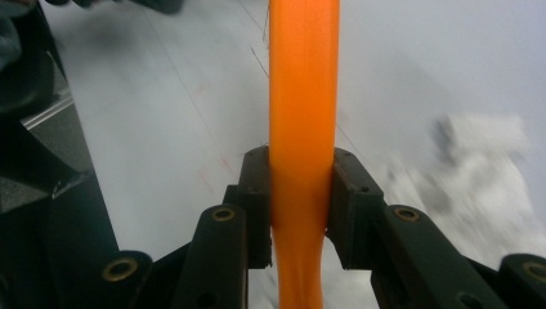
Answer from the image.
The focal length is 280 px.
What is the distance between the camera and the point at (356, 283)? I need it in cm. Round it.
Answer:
It's roughly 18 cm from the lens.
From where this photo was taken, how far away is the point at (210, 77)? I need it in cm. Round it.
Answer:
The depth is 26 cm.
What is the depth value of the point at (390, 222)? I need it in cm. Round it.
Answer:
It's about 7 cm away.
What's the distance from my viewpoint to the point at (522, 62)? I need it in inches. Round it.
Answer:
It's about 8 in away.
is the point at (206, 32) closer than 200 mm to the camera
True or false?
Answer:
False.
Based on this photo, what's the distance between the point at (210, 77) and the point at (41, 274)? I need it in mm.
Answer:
Approximately 276 mm.
